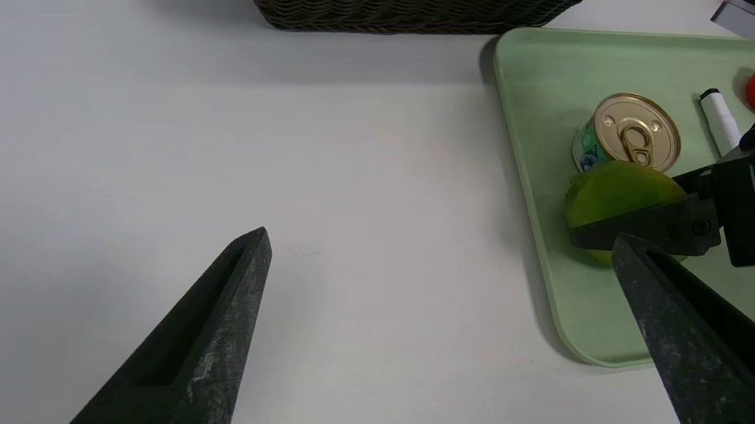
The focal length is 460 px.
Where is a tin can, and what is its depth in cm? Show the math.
Pixel: (628, 133)
Edge pixels: (577, 132), (677, 132)
Size in pixels = 677 - 577 = 100 px
Actual size ≈ 7.1 cm
Distance = focal length × actual size / size in pixels = 460 × 7.1 / 100 = 32.7 cm
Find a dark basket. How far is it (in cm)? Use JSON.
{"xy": [492, 20], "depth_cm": 35.4}
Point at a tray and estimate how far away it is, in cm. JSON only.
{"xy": [565, 68], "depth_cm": 37.4}
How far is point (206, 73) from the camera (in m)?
0.315
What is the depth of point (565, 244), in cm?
31.6
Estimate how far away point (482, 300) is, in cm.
29.3
